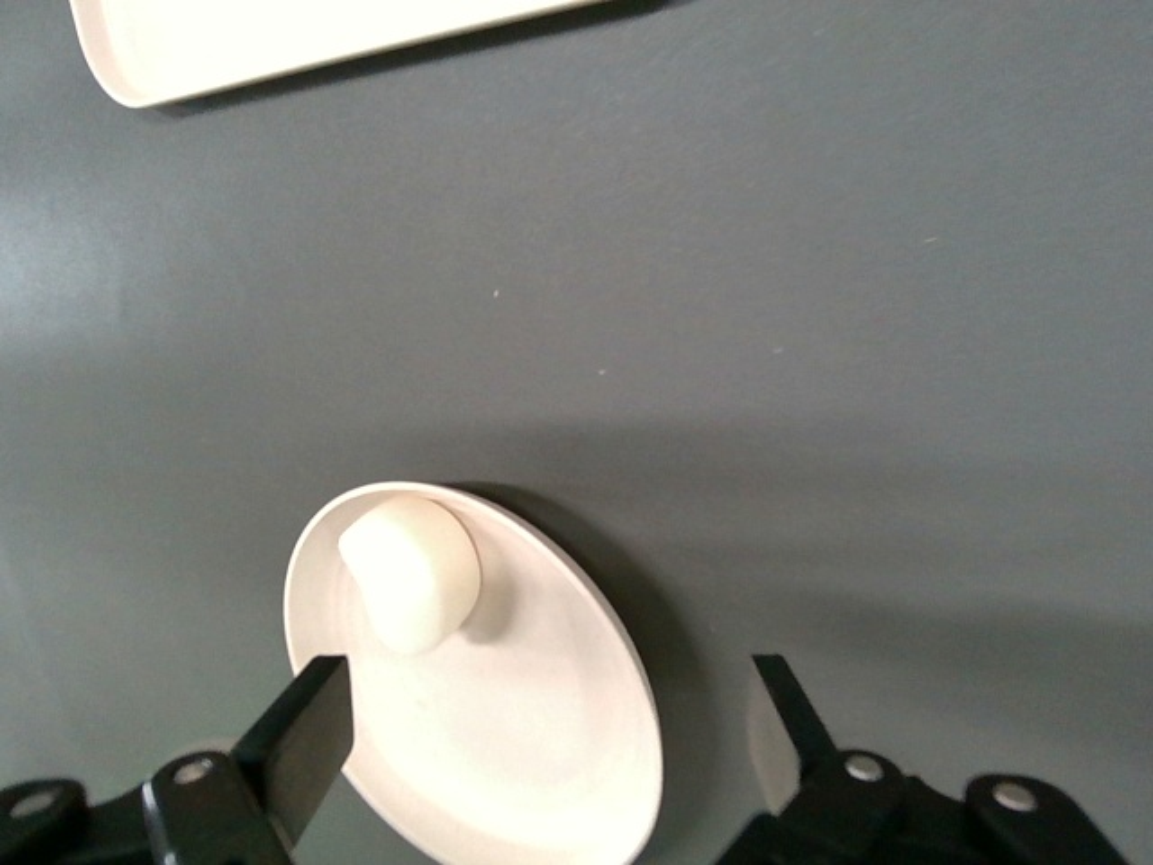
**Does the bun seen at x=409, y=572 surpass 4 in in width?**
No

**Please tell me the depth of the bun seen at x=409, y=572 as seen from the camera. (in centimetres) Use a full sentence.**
From where the picture was taken, the bun seen at x=409, y=572 is about 28.2 cm away.

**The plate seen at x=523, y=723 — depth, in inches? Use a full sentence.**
Measured from the camera, the plate seen at x=523, y=723 is 12.6 in away.

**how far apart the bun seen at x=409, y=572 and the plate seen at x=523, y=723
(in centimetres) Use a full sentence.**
The real-world distance between the bun seen at x=409, y=572 and the plate seen at x=523, y=723 is approximately 9.7 cm.

